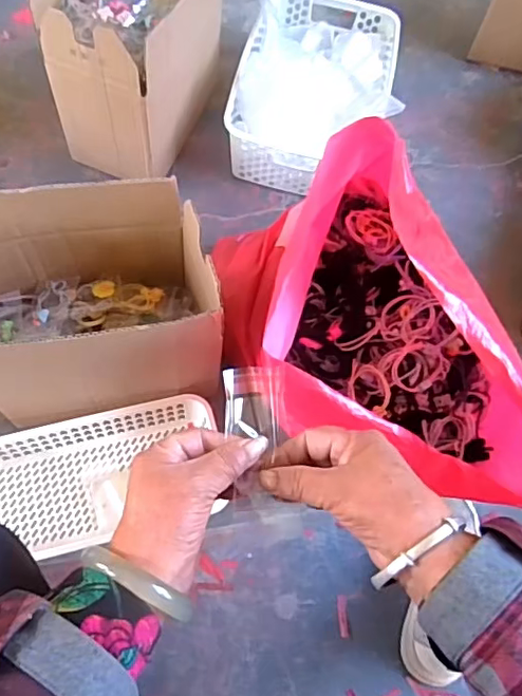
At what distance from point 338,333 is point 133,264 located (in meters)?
0.232

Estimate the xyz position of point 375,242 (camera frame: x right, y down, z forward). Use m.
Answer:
(0.121, -0.112, 0.633)

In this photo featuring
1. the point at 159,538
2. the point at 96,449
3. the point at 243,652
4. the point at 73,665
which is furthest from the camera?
the point at 243,652

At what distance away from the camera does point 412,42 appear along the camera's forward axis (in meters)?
0.980

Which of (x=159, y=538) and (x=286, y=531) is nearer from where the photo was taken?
(x=159, y=538)

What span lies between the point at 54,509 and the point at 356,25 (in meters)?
0.779

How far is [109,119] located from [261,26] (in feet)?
0.874

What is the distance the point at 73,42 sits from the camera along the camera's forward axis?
24.64 inches

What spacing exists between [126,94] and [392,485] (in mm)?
534

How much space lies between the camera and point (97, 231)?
0.579 meters

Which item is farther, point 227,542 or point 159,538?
point 227,542

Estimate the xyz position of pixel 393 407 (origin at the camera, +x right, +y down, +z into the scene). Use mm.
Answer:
(131, 59, 591)

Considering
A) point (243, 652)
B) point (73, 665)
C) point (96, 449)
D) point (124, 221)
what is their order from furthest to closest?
point (243, 652), point (96, 449), point (124, 221), point (73, 665)

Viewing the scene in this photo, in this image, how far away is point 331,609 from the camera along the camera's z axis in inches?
29.87

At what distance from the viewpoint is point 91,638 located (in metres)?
0.301

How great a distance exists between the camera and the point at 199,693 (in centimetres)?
71.1

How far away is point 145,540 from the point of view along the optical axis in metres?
0.334

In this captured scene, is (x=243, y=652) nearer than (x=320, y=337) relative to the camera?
No

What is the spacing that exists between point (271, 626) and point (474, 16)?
3.359 feet

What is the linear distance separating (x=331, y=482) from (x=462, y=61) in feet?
2.832

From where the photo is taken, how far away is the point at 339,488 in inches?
13.77

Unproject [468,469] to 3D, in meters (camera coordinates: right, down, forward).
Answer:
(0.170, 0.100, 0.491)

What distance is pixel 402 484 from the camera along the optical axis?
13.41 inches
